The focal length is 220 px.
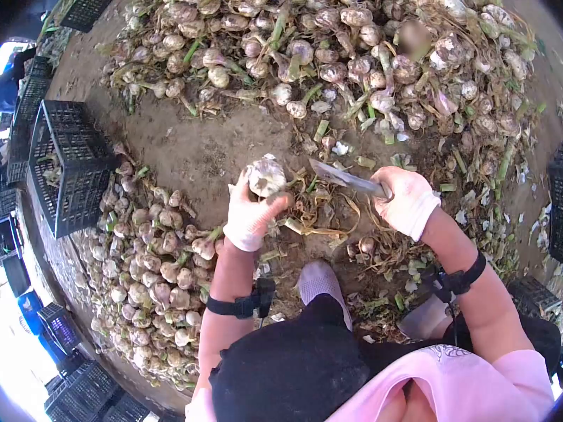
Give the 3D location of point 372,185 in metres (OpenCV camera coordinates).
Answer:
(0.123, -0.034, 0.272)

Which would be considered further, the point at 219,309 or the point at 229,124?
the point at 229,124

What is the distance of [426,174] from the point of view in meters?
0.391

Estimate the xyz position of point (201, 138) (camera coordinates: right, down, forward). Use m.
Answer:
(-0.193, -0.174, 0.476)

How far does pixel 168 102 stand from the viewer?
1.552 ft

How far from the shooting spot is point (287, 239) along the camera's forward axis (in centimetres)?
48.9

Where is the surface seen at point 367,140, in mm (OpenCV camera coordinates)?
(183, -150, 418)

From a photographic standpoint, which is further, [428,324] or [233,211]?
[428,324]

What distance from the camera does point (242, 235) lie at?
0.290 metres

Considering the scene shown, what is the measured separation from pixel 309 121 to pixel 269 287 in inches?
13.45

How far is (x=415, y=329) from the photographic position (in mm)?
414

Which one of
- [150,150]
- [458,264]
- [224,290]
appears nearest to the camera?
[458,264]

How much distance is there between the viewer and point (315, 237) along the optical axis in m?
0.474

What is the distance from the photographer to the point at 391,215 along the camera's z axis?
0.868 ft

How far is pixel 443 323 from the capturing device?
335 mm

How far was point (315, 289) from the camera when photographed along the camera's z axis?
1.472 feet

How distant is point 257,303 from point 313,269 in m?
0.165

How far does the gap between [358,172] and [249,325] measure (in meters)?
0.362

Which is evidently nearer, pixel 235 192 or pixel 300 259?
pixel 235 192

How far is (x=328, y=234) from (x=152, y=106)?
58.5 centimetres

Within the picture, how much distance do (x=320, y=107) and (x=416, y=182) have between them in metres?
0.268

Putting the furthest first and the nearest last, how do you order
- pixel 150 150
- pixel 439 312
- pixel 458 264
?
pixel 150 150
pixel 439 312
pixel 458 264

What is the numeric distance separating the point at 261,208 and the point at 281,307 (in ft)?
1.161
